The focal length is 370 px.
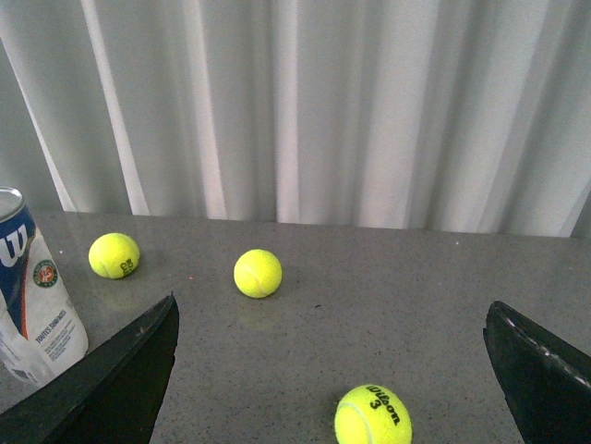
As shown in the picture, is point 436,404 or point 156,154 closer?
point 436,404

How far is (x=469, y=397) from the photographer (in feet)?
1.288

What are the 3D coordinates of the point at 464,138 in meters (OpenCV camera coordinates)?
(0.292, -0.153, 0.635)

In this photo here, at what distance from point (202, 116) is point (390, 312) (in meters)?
0.437

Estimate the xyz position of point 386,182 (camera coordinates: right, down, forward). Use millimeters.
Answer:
(166, -80, 673)

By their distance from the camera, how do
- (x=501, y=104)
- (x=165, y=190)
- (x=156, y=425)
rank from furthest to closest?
(x=165, y=190), (x=501, y=104), (x=156, y=425)

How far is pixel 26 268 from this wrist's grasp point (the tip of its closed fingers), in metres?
0.341

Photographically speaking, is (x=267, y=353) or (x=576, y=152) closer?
(x=267, y=353)

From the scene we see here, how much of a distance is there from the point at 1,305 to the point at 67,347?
0.097 meters

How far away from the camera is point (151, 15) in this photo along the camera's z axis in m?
0.558

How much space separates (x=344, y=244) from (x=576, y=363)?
0.588m

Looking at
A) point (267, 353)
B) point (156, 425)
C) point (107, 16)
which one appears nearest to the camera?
point (156, 425)

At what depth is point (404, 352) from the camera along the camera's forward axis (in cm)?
44.5

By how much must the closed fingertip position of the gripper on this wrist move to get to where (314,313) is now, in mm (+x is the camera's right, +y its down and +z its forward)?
(17, 96, 402)

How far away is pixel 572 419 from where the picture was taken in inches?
2.82

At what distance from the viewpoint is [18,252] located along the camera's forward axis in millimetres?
318

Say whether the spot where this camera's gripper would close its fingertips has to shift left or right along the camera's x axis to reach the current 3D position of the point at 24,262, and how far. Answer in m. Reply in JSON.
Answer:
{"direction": "left", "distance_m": 0.251}

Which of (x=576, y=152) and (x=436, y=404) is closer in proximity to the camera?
(x=436, y=404)

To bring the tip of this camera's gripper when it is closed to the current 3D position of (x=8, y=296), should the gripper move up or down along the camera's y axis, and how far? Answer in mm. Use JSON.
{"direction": "down", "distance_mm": 38}

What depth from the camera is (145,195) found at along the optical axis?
27.76 inches

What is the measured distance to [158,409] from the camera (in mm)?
89

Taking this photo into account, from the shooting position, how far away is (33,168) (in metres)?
0.715

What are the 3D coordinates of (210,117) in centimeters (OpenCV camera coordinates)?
(-14.5, -18.3, 62.0)

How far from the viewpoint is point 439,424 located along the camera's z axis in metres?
0.366

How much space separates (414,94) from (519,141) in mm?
209

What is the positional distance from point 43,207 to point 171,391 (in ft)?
1.925

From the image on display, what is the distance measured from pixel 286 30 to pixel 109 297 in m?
0.472
